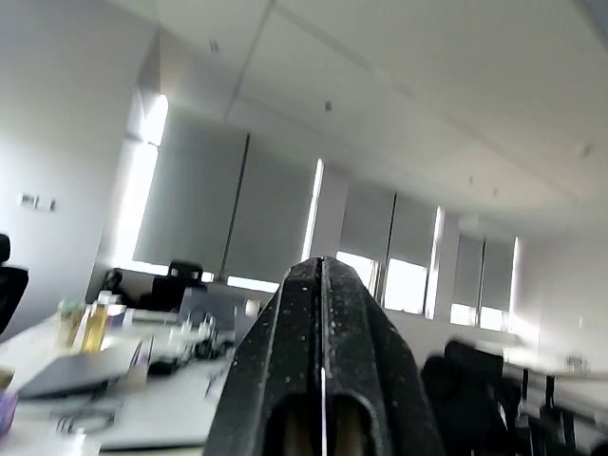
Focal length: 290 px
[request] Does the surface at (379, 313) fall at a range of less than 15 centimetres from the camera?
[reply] yes
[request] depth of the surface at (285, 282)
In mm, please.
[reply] 74 millimetres
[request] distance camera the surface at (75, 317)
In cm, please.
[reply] 100.5 centimetres
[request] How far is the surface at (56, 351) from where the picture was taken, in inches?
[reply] 36.9 inches
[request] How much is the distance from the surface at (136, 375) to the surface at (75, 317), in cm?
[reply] 41.1 centimetres
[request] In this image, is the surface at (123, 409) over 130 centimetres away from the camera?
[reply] no
